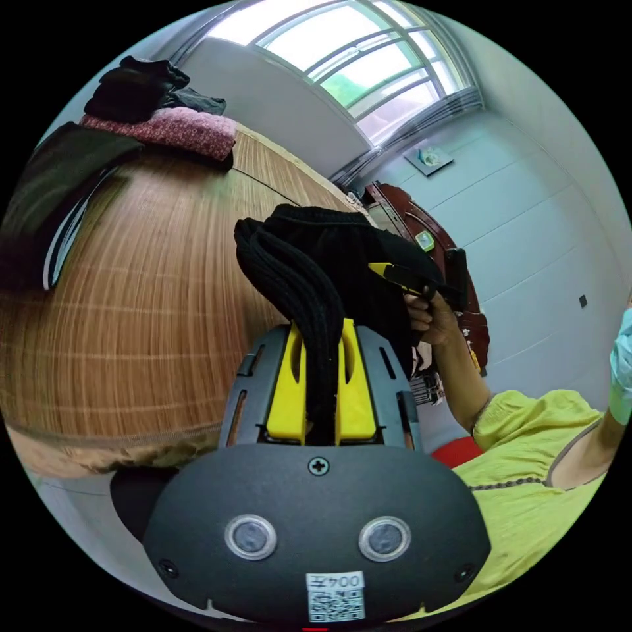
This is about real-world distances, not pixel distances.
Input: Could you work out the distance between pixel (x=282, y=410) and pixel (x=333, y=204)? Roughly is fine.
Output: About 1.6 m.
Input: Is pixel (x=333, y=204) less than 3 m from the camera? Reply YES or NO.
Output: YES.
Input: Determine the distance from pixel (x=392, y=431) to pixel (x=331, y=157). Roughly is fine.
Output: About 3.0 m.
